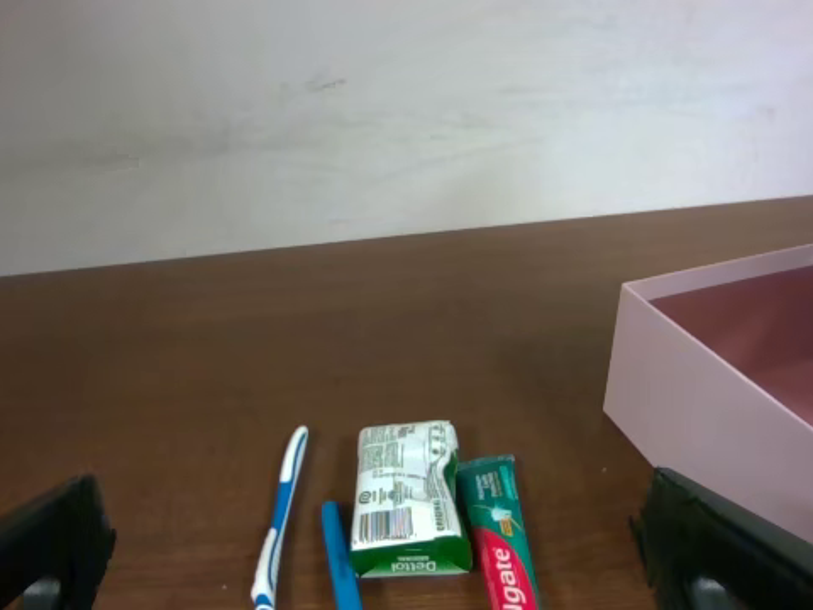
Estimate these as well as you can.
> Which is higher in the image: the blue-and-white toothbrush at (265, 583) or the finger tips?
the finger tips
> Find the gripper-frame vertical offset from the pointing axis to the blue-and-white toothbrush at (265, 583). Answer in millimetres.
157 mm down
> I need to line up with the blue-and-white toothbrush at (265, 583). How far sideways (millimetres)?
52 mm to the left
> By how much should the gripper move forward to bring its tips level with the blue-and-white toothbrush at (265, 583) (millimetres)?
102 mm
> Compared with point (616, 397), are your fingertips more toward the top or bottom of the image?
bottom
